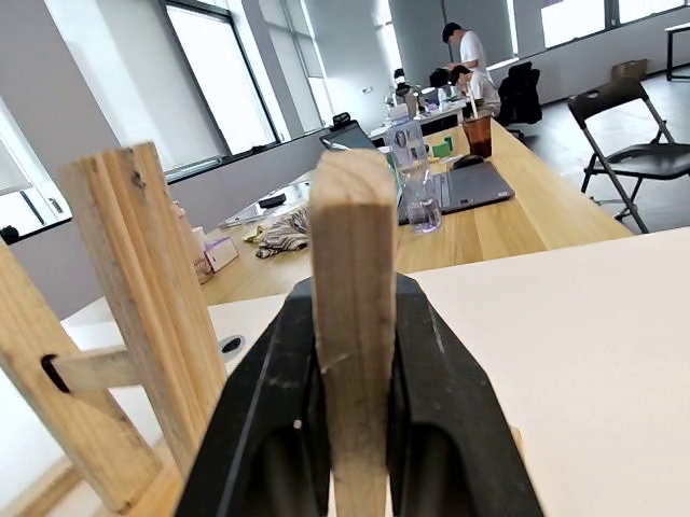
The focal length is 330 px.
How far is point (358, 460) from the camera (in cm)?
7.2
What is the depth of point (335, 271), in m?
0.056
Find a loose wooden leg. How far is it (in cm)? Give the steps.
Pixel: (353, 324)
Edges: (315, 333), (395, 333)
Span in the image = 395 − 315 = 80 px
Real span ≈ 1.4 cm
Distance = focal length × real span ÷ span in the image = 330 × 1.4 ÷ 80 = 5.8 cm
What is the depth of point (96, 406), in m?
0.240
